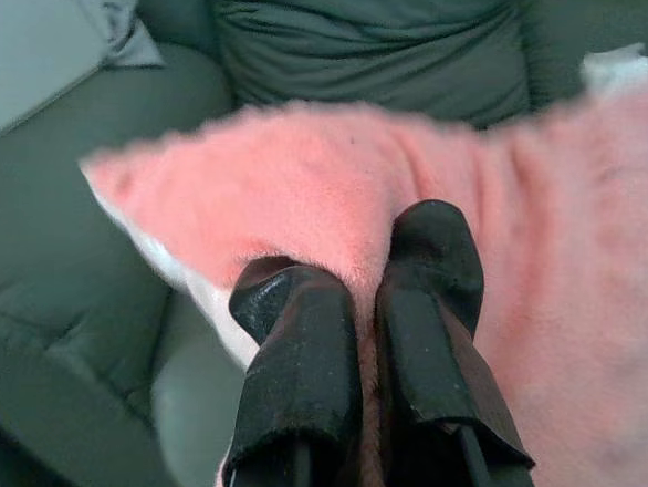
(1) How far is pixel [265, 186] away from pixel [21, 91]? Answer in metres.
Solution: 0.406 m
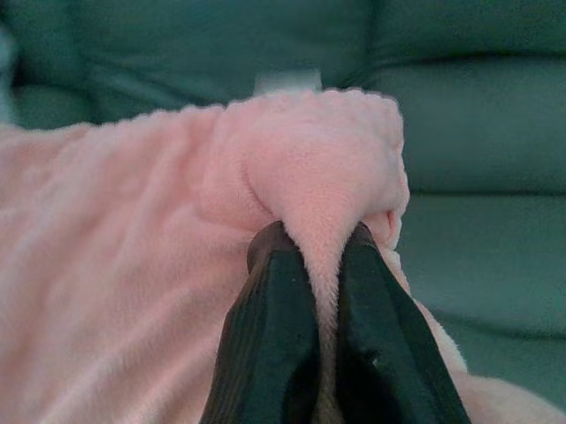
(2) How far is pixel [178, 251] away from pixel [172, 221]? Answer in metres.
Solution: 0.014 m
